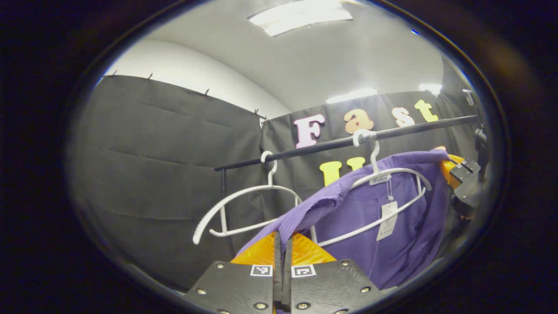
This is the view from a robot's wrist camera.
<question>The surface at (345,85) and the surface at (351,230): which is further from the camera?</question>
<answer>the surface at (345,85)</answer>
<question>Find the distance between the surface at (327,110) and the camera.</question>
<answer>around 116.5cm</answer>
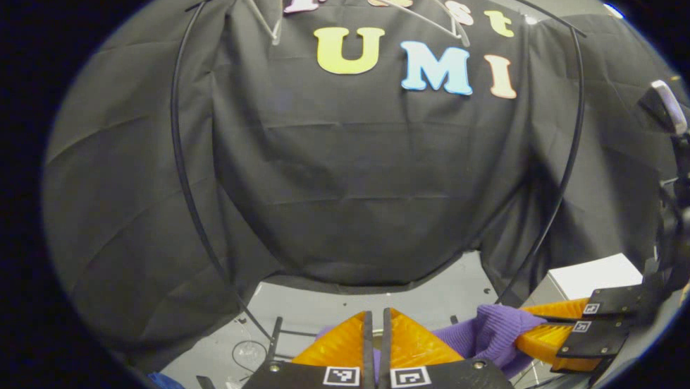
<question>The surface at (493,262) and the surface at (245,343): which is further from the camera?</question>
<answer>the surface at (493,262)</answer>
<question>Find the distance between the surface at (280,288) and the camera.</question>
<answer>around 116.7cm</answer>
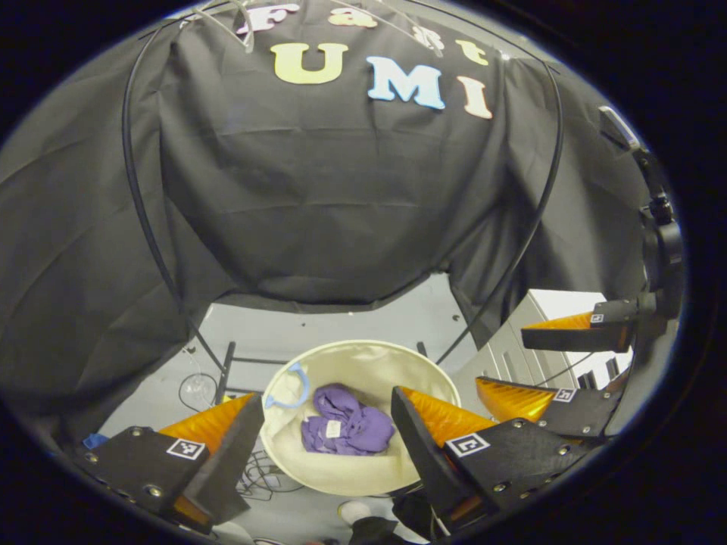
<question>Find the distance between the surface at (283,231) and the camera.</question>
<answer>around 96.0cm</answer>
